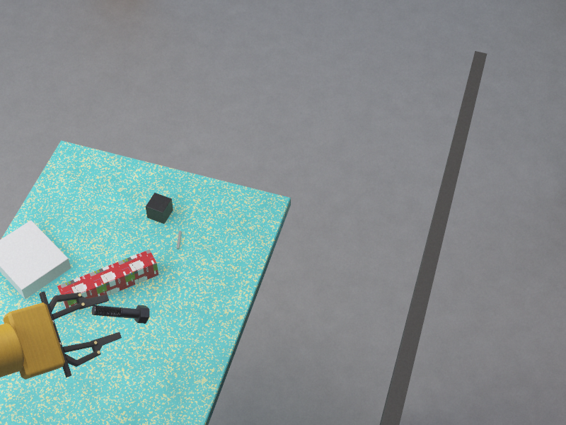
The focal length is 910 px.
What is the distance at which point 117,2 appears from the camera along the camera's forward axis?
3.71m

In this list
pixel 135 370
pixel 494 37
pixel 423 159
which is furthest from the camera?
pixel 494 37

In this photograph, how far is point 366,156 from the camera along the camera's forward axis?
127.37 inches

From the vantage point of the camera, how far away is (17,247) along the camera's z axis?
1774 millimetres

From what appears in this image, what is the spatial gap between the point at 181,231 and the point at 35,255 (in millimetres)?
291

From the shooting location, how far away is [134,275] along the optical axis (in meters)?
1.75

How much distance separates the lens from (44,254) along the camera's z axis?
1.76 m

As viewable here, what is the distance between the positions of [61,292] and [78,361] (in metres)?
0.40

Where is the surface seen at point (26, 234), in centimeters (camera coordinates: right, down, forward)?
(-50.7, 4.4, 179.3)

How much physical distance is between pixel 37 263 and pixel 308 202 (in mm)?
1465

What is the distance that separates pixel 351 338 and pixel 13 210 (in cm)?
121.6

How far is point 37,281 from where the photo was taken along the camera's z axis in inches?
68.34

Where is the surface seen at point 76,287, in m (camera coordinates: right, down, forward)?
(-0.391, 0.141, 1.711)

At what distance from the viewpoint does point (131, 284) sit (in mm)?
1762

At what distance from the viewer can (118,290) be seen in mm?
1754

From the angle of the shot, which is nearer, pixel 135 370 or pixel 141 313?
pixel 141 313

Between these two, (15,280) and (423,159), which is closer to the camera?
(15,280)

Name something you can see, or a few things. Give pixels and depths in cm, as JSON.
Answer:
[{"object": "box", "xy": [30, 259], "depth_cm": 175.7}]
